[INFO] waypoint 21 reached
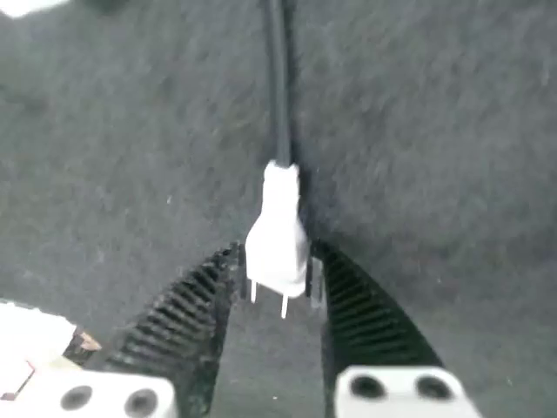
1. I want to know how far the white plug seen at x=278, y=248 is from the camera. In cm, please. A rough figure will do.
Approx. 12 cm.
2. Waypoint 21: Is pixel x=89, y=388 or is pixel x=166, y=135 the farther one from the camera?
Pixel x=166, y=135.
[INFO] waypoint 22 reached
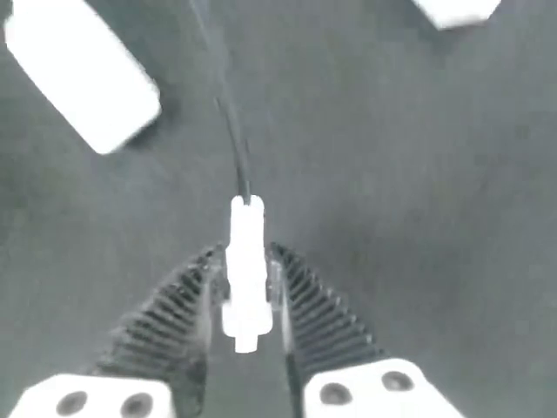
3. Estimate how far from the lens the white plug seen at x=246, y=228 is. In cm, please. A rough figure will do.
Approx. 13 cm.
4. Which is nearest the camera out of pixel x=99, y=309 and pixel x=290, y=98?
Pixel x=290, y=98.
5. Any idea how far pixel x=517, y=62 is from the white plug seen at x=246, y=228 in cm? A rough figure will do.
Approx. 14 cm.
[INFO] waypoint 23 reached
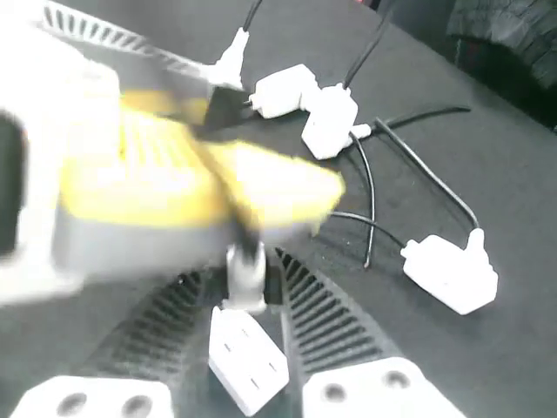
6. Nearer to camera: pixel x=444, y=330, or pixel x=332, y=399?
Pixel x=332, y=399.
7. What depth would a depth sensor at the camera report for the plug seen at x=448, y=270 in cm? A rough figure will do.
Approx. 25 cm.
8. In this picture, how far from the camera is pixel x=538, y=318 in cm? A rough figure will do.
Approx. 26 cm.
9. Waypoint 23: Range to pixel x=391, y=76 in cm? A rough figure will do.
Approx. 41 cm.
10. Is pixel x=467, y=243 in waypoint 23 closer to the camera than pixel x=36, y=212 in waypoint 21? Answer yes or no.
No.
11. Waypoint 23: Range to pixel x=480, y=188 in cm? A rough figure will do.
Approx. 33 cm.
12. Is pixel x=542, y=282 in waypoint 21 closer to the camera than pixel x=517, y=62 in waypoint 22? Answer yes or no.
Yes.
